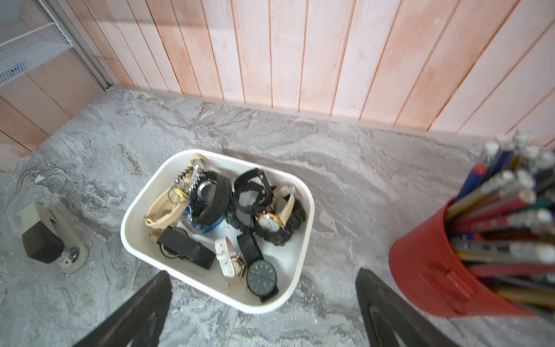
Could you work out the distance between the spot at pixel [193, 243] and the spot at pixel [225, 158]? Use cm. About 12.8 cm.
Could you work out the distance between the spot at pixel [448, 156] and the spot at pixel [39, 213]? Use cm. About 72.1 cm.
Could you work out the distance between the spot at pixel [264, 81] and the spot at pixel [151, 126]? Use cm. About 30.8 cm.
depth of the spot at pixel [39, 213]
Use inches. About 12.7 in.
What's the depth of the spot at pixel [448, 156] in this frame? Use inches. About 14.1 in.
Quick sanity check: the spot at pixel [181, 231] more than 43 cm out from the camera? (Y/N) N.
